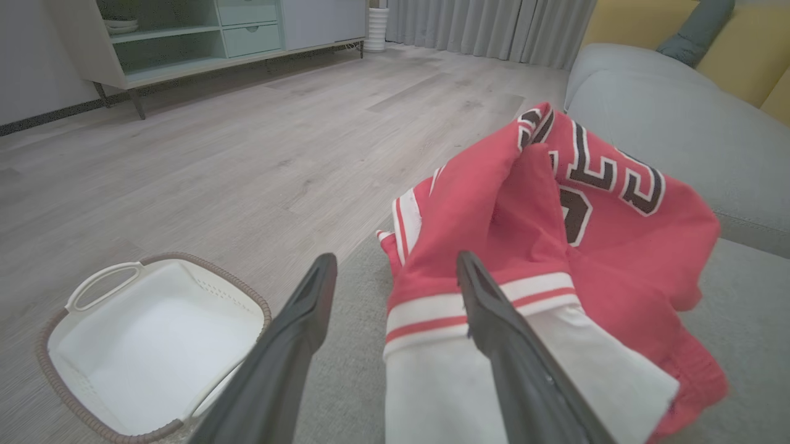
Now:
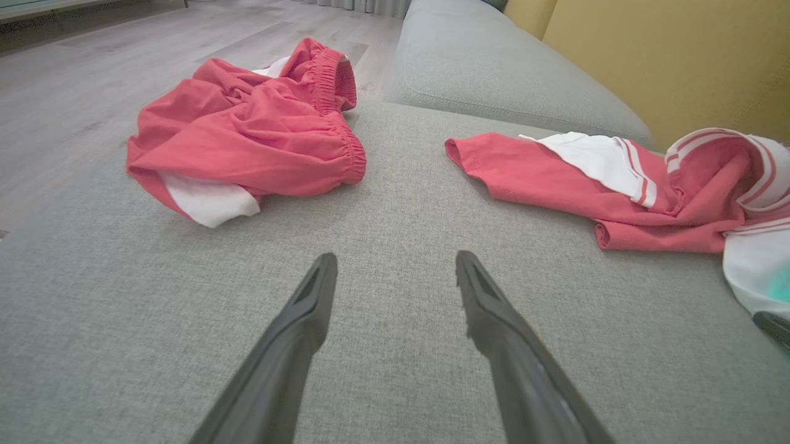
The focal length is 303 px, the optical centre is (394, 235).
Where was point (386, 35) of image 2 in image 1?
[542, 87]
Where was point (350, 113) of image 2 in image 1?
hidden
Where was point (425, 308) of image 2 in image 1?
out of view
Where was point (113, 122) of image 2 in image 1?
[300, 160]
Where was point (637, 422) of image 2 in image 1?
out of view
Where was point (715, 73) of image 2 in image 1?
out of view
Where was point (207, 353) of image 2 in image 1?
out of view
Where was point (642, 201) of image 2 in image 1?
out of view
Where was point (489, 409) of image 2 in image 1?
out of view
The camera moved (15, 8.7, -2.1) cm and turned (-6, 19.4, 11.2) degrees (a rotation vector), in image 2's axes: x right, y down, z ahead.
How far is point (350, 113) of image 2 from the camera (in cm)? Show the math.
Same point in image 1: hidden, so can't triangulate
Depth ≈ 33.8 cm
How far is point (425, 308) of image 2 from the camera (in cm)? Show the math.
Same point in image 1: out of view, so can't triangulate
Depth ≈ 16.9 cm
